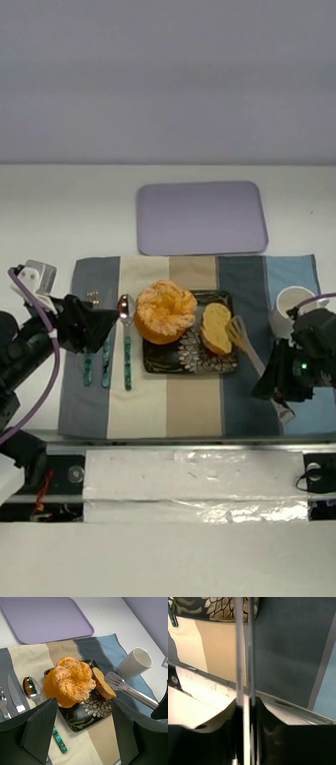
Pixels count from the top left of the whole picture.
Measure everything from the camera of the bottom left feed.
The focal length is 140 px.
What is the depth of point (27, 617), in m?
0.474
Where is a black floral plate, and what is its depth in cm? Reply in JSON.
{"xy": [91, 712], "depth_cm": 40.4}
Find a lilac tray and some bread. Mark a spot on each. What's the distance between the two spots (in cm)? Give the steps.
Lilac tray: pixel (45, 616), depth: about 50.9 cm
Bread: pixel (102, 683), depth: about 39.9 cm
Offset in the image plane: about 31.6 cm
Depth offset = 50.9 - 39.9 = 11.0 cm
Distance = sqrt(offset in the image plane^2 + depth offset^2) = sqrt(31.6^2 + 11.0^2) = 33.5 cm
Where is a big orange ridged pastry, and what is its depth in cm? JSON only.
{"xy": [69, 681], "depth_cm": 31.5}
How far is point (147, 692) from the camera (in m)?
0.554
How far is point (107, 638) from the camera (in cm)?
60.6
